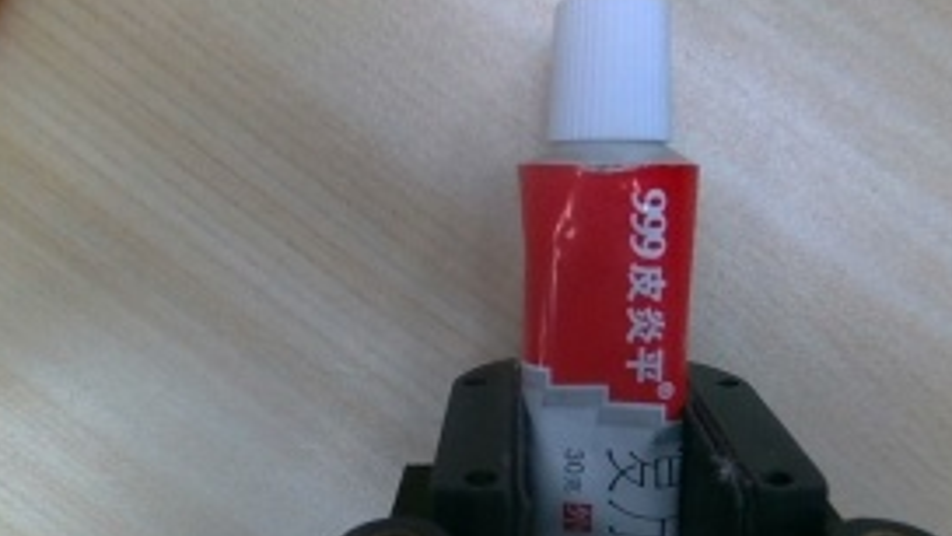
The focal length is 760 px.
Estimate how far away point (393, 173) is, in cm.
10.2
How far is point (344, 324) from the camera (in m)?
0.107
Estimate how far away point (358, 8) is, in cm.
9.8
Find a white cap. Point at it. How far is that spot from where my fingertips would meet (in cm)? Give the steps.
Where the fingertips would meet: at (587, 422), depth ≈ 11.2 cm
White cap: at (603, 68), depth ≈ 7.3 cm
Ahead = object depth - fingertip depth = 7.3 - 11.2 = -3.9 cm
Right of the fingertips ≈ -0.1 cm
Down from the fingertips ≈ -3.6 cm
Distance = √(ahead² + right² + down²) = √((-3.9)² + (-0.1)² + (-3.6)²) = 5.3 cm
